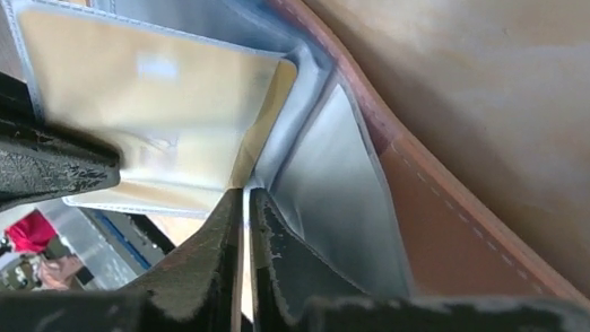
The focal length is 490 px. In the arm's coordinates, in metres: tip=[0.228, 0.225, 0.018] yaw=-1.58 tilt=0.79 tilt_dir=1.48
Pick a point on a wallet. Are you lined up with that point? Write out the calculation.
Wallet: at (378, 206)
Where the gripper would land if lowered straight down: (258, 187)
Offset right in the picture ≈ 0.041 m
Offset up in the picture ≈ 0.037 m (measured in the arm's xy plane; from this camera angle, the point appears below the landing spot)
Picture right, in the arm's axes = (cos(yaw), sin(yaw)) = (cos(-1.58), sin(-1.58)) = (-0.009, -1.000)
Picture up, in the arm's axes = (-sin(yaw), cos(yaw)) = (1.000, -0.009)
Move = offset right × picture right + offset up × picture up = 0.041 × (-0.009, -1.000) + 0.037 × (1.000, -0.009) = (0.037, -0.041) m
Target = tip + move = (0.228, 0.225) + (0.037, -0.041) = (0.265, 0.184) m
Distance to move = √(0.037² + (-0.041)²) = 0.055 m
Lined up (within 0.02 m)? 0.055 ≥ 0.02, so no
